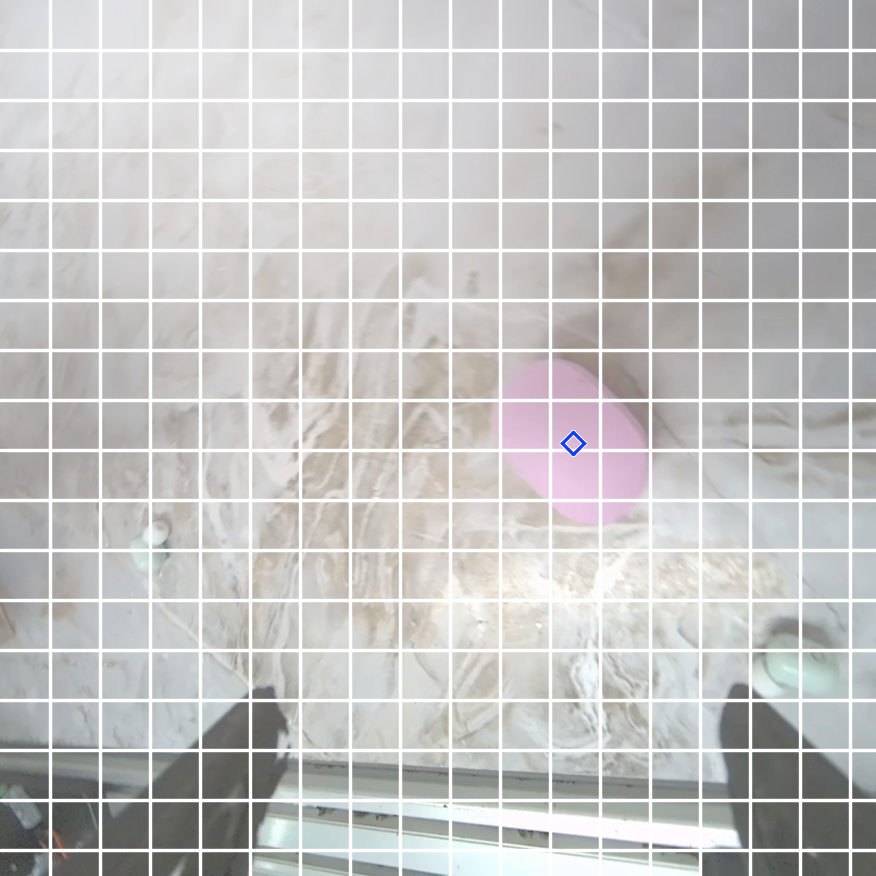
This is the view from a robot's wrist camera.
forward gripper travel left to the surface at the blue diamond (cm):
9
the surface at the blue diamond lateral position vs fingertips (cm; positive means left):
-3
